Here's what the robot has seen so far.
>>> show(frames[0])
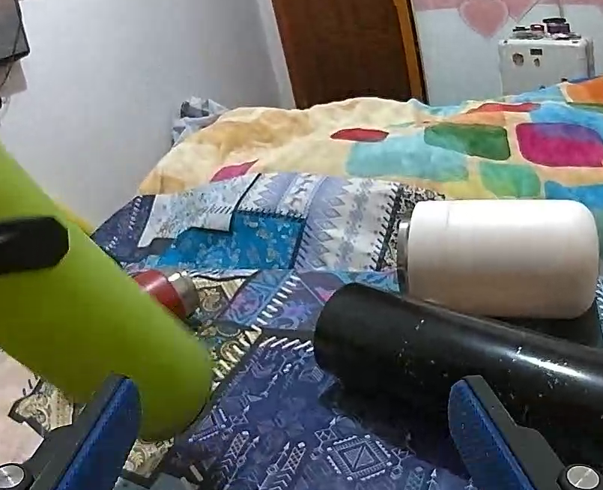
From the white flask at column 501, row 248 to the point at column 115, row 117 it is 170.5 cm.
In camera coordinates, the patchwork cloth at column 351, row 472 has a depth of 22.4 cm.
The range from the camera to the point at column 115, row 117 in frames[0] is 166.5 cm.
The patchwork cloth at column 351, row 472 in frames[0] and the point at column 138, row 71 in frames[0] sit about 190.8 cm from each other.
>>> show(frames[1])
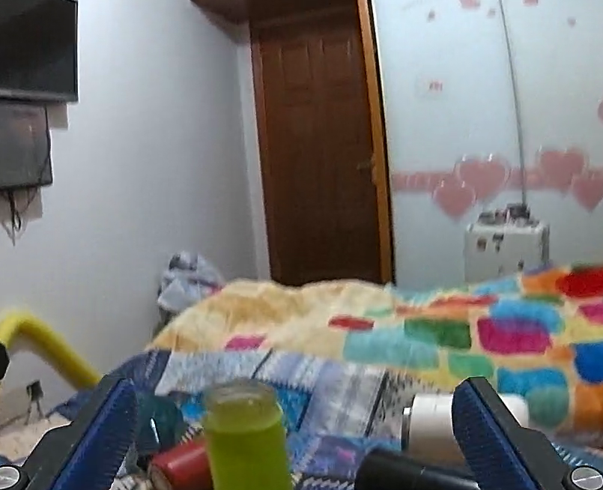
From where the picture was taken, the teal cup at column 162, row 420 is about 52.8 cm away.
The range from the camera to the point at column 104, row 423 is 8.7 cm.
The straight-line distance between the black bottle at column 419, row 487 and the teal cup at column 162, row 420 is 32.3 cm.
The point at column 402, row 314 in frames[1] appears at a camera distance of 104.3 cm.
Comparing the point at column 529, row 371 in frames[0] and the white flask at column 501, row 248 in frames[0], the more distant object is the white flask at column 501, row 248 in frames[0].
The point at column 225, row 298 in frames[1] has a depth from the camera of 115.4 cm.
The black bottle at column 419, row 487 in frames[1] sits 36.3 cm from the camera.
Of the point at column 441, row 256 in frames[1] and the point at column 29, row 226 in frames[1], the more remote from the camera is the point at column 441, row 256 in frames[1].
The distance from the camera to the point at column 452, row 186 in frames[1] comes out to 222.1 cm.
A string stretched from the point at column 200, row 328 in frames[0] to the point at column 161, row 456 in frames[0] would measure 14.7 cm.
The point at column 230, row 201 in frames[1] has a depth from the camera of 290.5 cm.
